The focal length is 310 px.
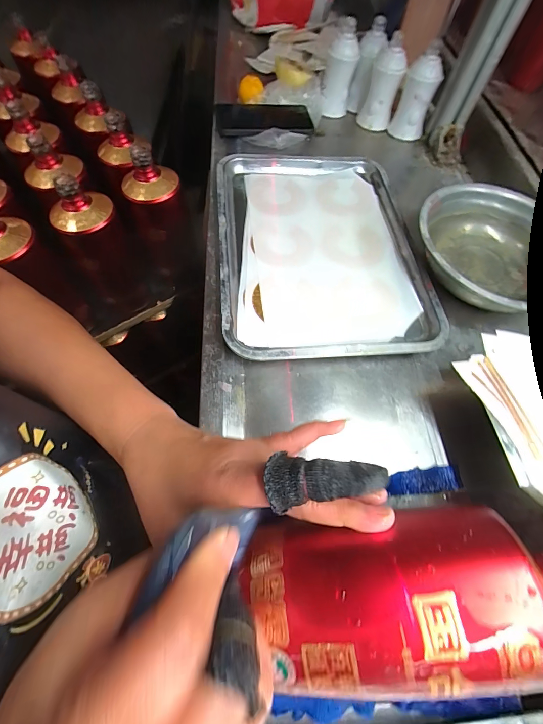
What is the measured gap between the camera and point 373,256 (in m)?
0.416

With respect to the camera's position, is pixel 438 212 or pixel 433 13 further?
pixel 433 13

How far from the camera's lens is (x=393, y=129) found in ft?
1.832

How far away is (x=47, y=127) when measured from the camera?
46.8 centimetres

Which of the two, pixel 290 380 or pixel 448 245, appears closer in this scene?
pixel 290 380

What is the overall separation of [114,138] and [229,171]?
6.45 inches

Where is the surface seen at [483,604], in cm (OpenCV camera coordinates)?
(9.6, 11.0, 13.8)

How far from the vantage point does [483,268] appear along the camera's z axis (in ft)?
1.320

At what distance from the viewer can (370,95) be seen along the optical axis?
0.539 meters

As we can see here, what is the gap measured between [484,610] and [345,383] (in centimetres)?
21.1

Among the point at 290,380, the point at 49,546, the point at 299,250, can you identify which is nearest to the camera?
the point at 49,546

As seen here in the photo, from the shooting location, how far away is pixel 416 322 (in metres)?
0.366

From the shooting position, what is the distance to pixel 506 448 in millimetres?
252

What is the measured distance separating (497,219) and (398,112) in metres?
0.283

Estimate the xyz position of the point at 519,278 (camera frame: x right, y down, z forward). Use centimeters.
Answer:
(33.3, -11.2, 41.0)

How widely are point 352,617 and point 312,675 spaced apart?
0.034 meters

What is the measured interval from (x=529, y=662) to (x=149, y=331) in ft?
2.090

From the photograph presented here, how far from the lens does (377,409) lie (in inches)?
12.64

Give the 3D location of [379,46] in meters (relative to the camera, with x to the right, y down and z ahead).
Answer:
(0.183, -0.536, 0.520)

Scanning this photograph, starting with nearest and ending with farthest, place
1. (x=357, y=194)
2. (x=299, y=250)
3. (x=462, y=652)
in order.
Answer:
(x=462, y=652) < (x=299, y=250) < (x=357, y=194)

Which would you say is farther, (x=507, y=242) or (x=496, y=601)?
(x=507, y=242)

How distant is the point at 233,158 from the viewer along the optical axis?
18.16 inches

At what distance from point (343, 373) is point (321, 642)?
0.228 m
